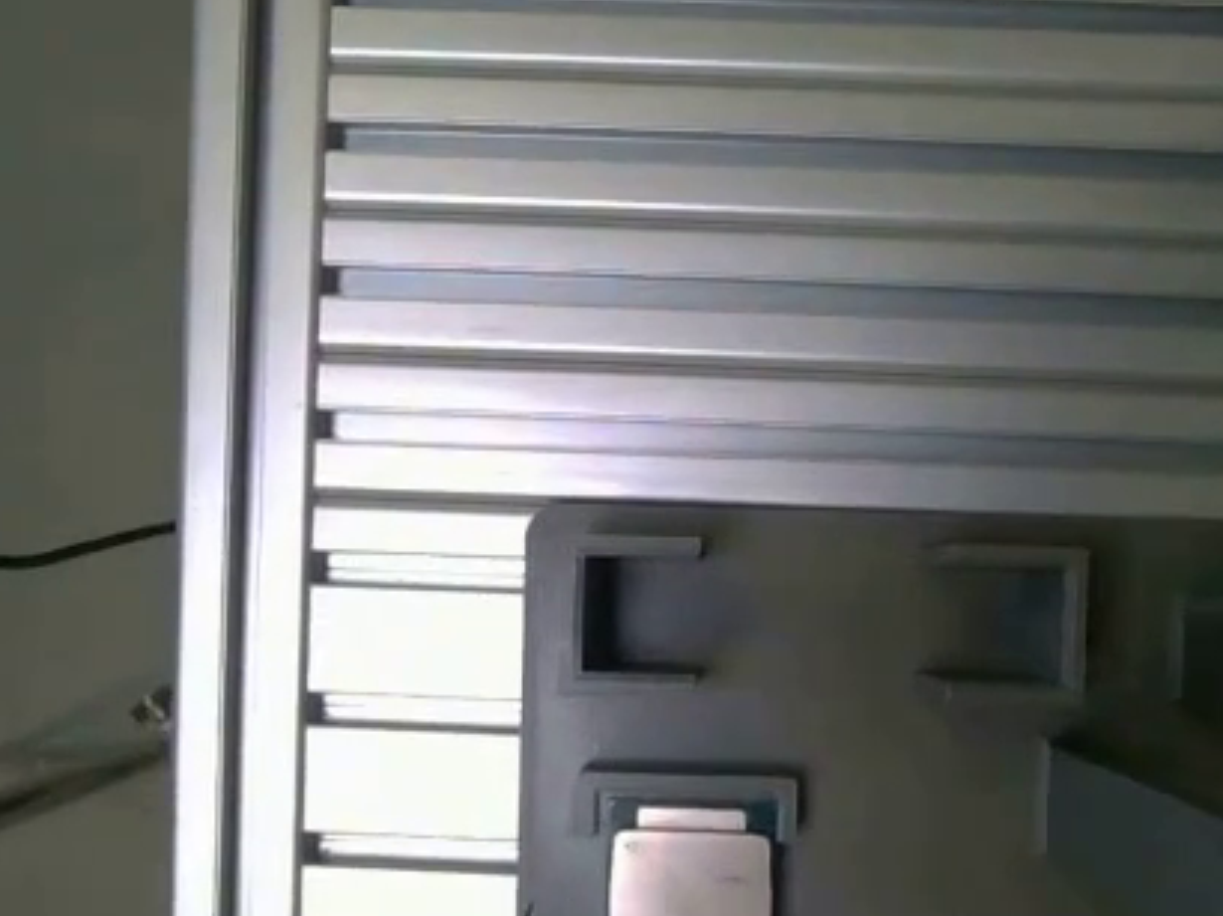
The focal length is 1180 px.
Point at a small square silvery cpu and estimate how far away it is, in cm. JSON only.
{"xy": [687, 899], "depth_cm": 30.9}
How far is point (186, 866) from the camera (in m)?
0.331
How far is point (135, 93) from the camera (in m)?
1.162
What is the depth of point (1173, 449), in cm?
32.5
